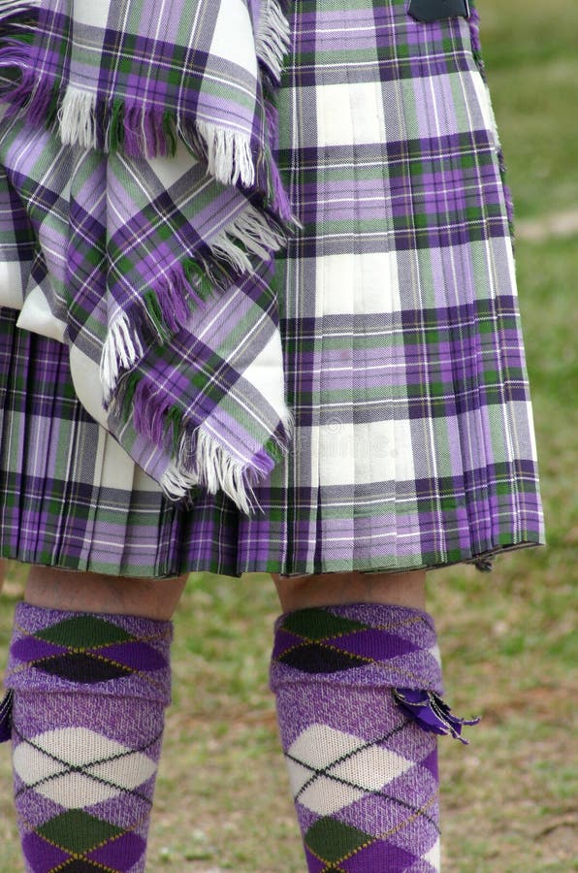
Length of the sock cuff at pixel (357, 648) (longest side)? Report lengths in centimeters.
12.0
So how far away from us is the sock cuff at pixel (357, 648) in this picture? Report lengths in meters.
1.231
